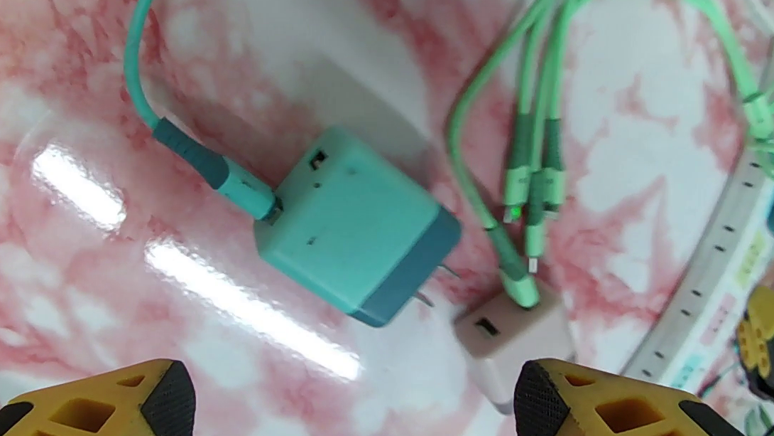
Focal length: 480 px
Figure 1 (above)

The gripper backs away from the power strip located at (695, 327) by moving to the left.
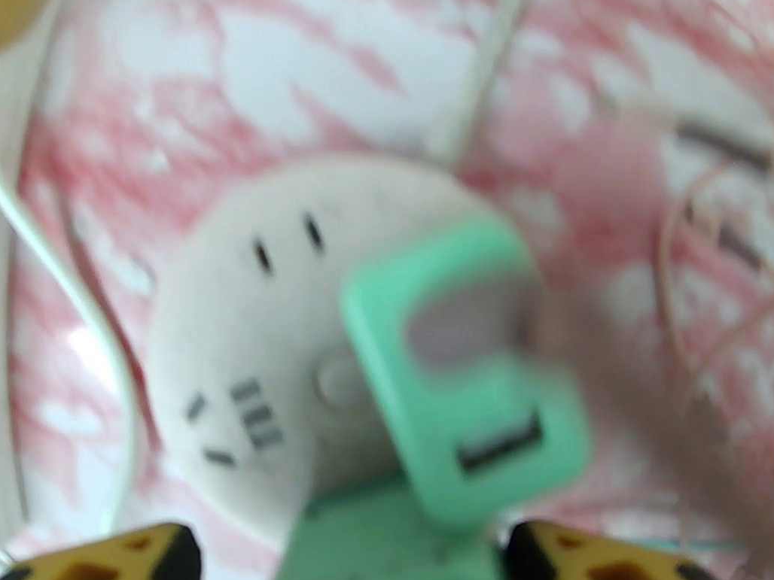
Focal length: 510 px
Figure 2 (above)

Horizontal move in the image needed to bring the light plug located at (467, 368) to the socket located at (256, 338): left.
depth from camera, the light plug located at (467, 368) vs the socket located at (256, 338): closer
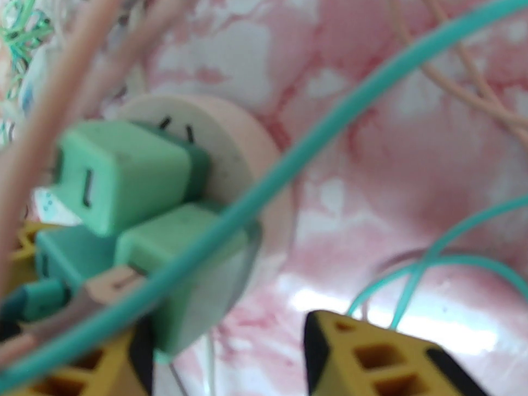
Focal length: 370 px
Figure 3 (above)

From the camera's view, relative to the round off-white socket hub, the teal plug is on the left.
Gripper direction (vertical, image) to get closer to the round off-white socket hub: up.
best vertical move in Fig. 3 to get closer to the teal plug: up
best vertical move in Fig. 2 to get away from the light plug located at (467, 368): down
